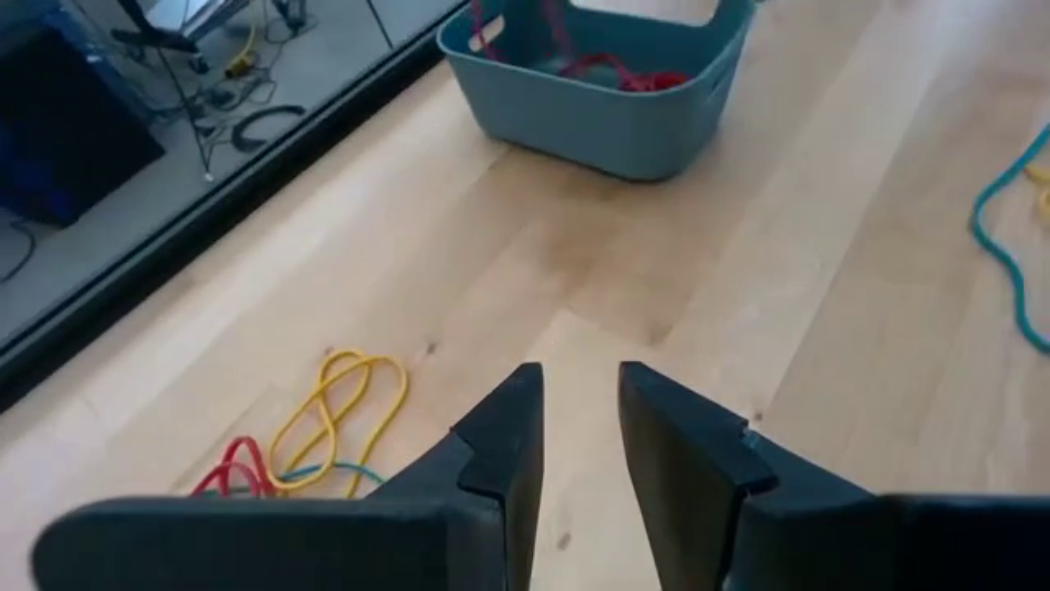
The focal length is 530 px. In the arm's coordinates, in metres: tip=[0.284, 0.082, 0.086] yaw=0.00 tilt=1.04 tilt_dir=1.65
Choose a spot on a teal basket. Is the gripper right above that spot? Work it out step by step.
Teal basket: at (635, 133)
Where the gripper would land: (596, 530)
Error right in the picture ≈ 0.033 m
Error up in the picture ≈ 0.164 m
Picture right, in the arm's axes = (cos(yaw), sin(yaw)) = (cos(0.00), sin(0.00)) = (1.000, 0.000)
Picture up, in the arm's axes = (-sin(yaw), cos(yaw)) = (0.000, 1.000)
Move = error right × picture right + error up × picture up = 0.033 × (1.000, 0.000) + 0.164 × (0.000, 1.000) = (0.033, 0.164) m
New position = tip + move = (0.284, 0.082) + (0.033, 0.164) = (0.317, 0.246) m
Distance to move = √(0.033² + 0.164²) = 0.167 m
Lined up (within 0.02 m)? 0.167 ≥ 0.02, so no
